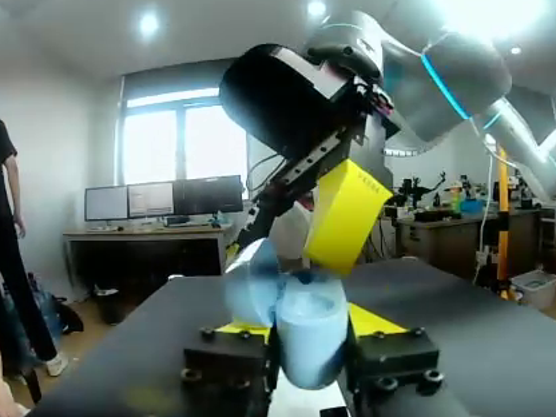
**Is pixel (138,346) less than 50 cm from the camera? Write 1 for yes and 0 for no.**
1

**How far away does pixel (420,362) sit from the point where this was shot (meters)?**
0.068 m

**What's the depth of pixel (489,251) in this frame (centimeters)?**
136.5 cm

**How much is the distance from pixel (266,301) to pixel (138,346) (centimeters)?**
35.9 cm

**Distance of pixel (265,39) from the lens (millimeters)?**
2378 mm

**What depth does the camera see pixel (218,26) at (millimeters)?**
2112 mm

